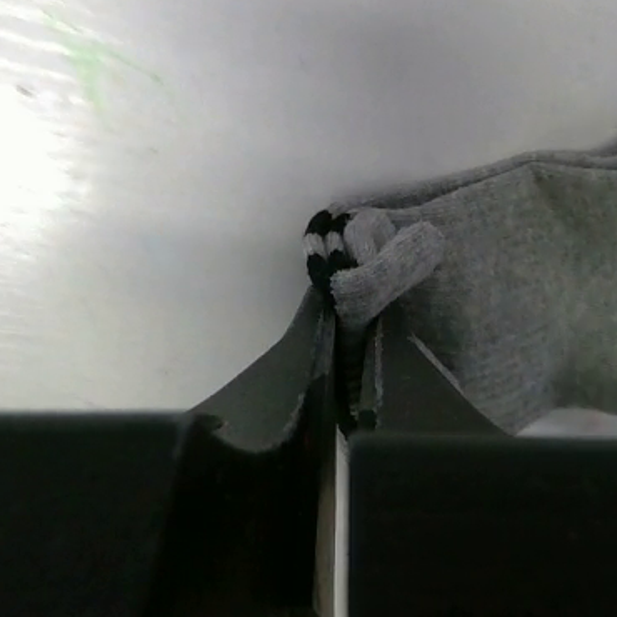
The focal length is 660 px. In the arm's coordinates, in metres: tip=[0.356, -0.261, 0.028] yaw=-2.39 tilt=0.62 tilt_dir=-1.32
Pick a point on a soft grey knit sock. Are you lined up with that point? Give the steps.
Soft grey knit sock: at (614, 279)
Going straight down, the gripper lands at: (344, 276)
Offset right in the image ≈ 0.077 m
Offset up in the image ≈ -0.009 m
Image right, in the arm's axes = (cos(yaw), sin(yaw)) = (cos(-2.39), sin(-2.39)) = (-0.731, -0.683)
Image up, in the arm's axes = (-sin(yaw), cos(yaw)) = (0.683, -0.731)
Move = offset right × image right + offset up × image up = 0.077 × (-0.731, -0.683) + (-0.009) × (0.683, -0.731) = (-0.062, -0.046) m
New position = tip + move = (0.356, -0.261) + (-0.062, -0.046) = (0.294, -0.307) m
Length of the move = √((-0.062)² + (-0.046)²) = 0.077 m
Lined up (within 0.02 m)? 0.077 ≥ 0.02, so no
